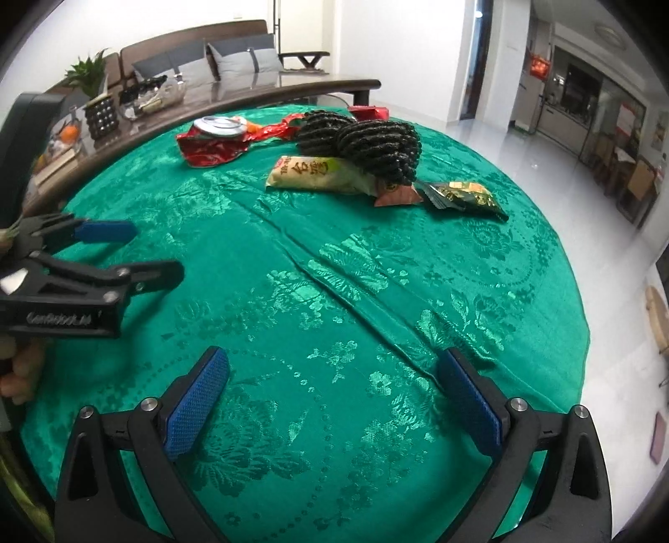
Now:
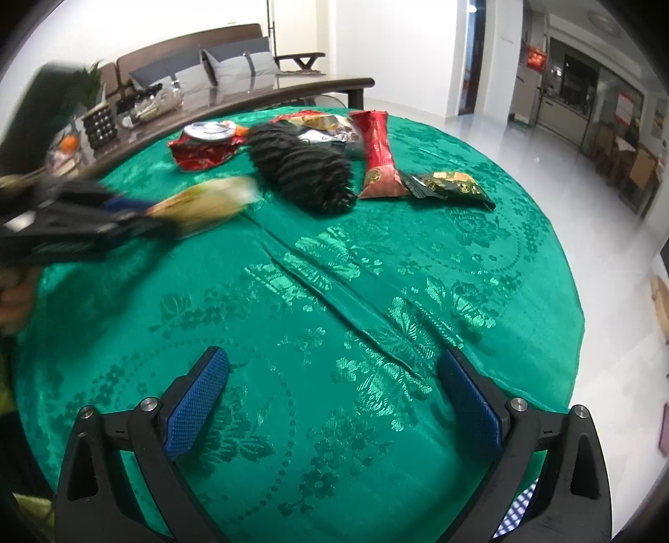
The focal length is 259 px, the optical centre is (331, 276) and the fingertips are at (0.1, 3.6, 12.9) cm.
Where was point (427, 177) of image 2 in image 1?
[444, 187]
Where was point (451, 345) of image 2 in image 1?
[477, 357]
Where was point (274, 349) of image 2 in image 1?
[304, 362]
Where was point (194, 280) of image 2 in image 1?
[210, 285]
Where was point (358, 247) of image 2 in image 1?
[383, 257]
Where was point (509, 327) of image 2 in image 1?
[525, 341]
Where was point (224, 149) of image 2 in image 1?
[234, 145]
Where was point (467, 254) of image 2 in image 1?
[486, 266]
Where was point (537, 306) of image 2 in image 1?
[549, 318]
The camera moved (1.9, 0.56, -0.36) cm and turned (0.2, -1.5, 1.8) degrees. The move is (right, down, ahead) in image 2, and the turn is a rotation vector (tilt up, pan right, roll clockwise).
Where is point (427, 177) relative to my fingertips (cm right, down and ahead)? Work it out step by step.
Same point in image 1: (444, 187)
Lens distortion: too large to triangulate
Estimated depth ≈ 21.1 cm
Right of the camera ≈ 8.7 cm
Down from the camera ≈ -9.0 cm
Offset = (right, down, depth) − fingertips = (8.7, -9.0, 21.1) − (0.1, 3.6, 12.9) = (8.6, -12.6, 8.2) cm
Between the fingers? no
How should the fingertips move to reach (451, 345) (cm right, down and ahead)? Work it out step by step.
Same point in image 1: (477, 357)
Lens distortion: too large to triangulate
Estimated depth ≈ 11.0 cm
Right of the camera ≈ 5.7 cm
Down from the camera ≈ 3.3 cm
Offset = (right, down, depth) − fingertips = (5.7, 3.3, 11.0) − (0.1, 3.6, 12.9) = (5.6, -0.3, -1.9) cm
Between the fingers? no
